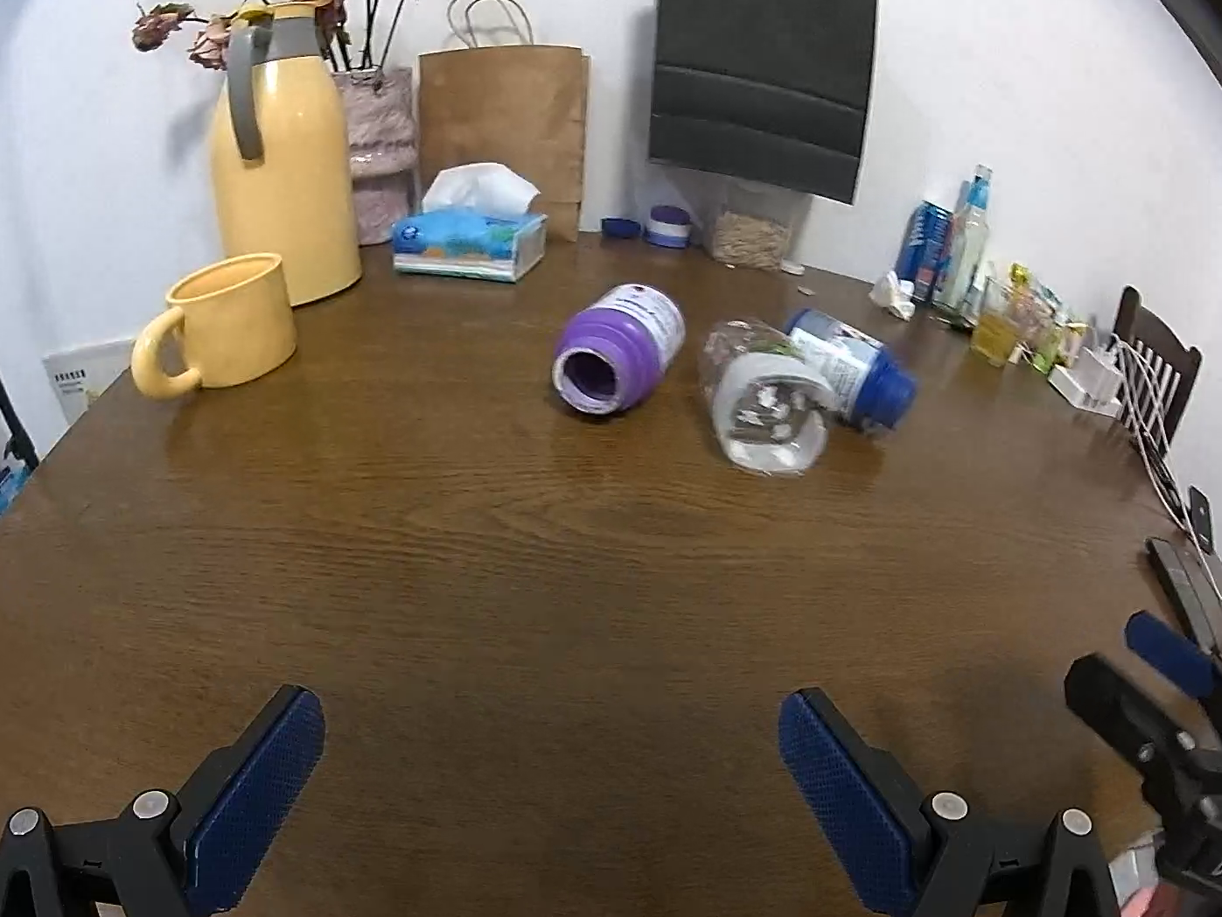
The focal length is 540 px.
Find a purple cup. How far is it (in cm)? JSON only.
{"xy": [619, 359], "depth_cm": 27.9}
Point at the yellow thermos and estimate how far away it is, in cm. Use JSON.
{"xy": [282, 144], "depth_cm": 32.3}
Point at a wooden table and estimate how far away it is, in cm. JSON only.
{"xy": [466, 591], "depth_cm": 22.3}
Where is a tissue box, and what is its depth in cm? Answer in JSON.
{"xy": [471, 241], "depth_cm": 44.8}
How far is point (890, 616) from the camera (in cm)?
22.2
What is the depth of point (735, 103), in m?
0.420
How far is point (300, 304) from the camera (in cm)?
43.2
